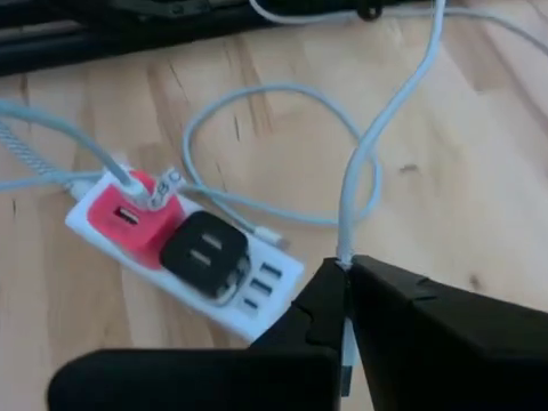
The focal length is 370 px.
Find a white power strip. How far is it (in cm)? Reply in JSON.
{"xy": [264, 299], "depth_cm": 19.4}
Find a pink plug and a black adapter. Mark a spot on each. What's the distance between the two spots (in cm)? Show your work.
Pink plug: at (129, 217), depth ≈ 16.8 cm
Black adapter: at (208, 255), depth ≈ 16.2 cm
Offset across the image ≈ 4.1 cm
Depth offset = 16.8 − 16.2 = 0.6 cm
Distance = √(offset across the image² + depth offset²) = √(4.1² + 0.6²) = 4.1 cm
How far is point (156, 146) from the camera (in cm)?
27.2
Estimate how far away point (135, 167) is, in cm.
26.3
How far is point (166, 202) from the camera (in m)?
0.170
